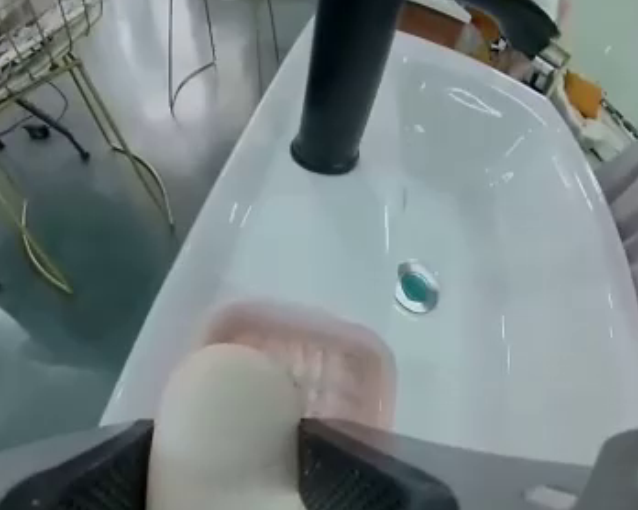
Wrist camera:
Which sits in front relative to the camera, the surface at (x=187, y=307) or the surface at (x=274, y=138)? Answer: the surface at (x=187, y=307)
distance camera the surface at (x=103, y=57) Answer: roughly 1093 millimeters
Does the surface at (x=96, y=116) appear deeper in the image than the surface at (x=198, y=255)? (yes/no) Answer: yes
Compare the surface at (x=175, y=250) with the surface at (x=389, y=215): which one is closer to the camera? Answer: the surface at (x=389, y=215)
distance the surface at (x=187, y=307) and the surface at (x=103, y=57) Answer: roughly 1872 millimeters
